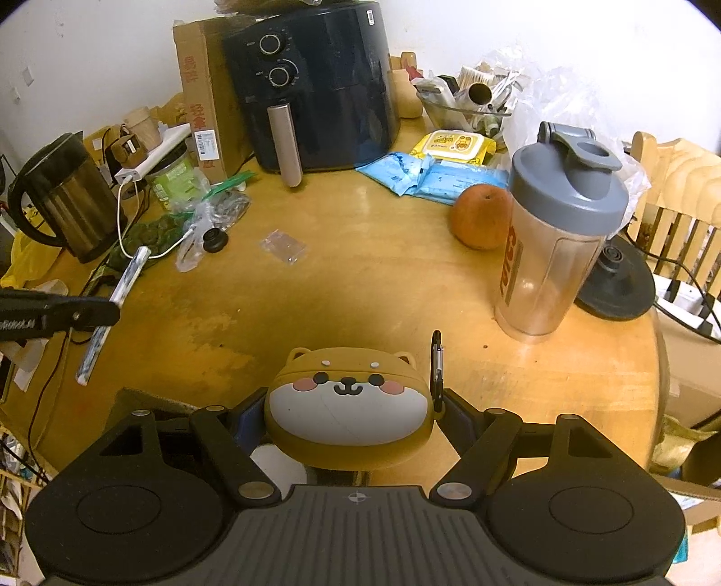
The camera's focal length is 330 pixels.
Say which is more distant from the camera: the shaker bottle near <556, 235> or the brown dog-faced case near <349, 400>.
The shaker bottle.
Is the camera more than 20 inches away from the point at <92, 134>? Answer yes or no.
Yes.
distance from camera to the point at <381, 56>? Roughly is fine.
Around 17 inches.
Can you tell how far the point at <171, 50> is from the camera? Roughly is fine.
Around 26 inches.
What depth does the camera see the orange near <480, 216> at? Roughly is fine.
Around 14 inches.
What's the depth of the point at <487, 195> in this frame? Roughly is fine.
Around 14 inches.
